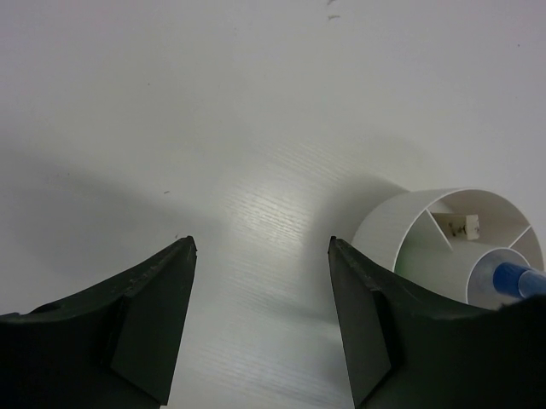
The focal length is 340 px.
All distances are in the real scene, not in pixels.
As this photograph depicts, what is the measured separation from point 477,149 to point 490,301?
7.93 inches

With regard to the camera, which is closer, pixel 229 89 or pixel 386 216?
pixel 386 216

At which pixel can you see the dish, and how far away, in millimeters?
(401, 230), 244 millimeters

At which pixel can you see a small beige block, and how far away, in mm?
(467, 225), 268 mm

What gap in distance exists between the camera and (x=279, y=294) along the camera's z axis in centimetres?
31.1

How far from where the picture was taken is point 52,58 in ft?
0.866

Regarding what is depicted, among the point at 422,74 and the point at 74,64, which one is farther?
the point at 422,74

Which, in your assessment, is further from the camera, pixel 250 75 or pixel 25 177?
pixel 250 75

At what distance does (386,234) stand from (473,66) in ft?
0.820

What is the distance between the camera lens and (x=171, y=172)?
287 mm

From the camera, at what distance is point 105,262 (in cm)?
27.4

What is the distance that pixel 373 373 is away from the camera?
8.7 centimetres

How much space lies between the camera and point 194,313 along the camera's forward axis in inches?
11.48

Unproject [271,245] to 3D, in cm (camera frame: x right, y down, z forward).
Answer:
(-0.4, 3.8, 31.0)

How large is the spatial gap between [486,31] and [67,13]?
423mm

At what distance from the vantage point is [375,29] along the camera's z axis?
13.35 inches

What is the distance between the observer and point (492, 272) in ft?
0.762

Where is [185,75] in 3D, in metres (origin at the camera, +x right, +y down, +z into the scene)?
(-0.079, -0.113, 0.291)
